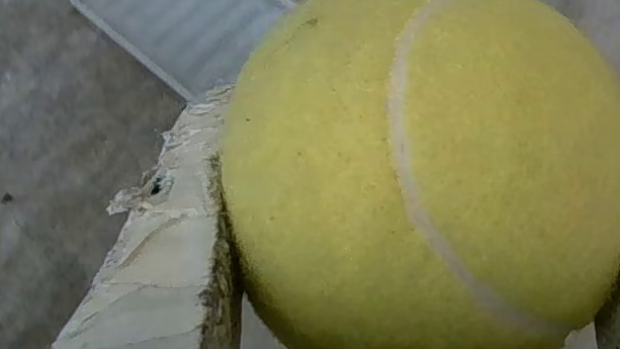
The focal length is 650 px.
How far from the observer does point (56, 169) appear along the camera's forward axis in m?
0.78

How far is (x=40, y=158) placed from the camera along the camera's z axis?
0.79 meters

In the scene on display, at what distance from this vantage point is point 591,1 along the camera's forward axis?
2.611 ft

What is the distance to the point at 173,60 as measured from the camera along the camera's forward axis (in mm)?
823

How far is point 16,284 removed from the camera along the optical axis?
0.73 m

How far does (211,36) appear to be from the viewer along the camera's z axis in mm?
830

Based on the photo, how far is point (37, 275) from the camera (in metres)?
0.73

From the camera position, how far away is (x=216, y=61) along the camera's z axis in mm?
816
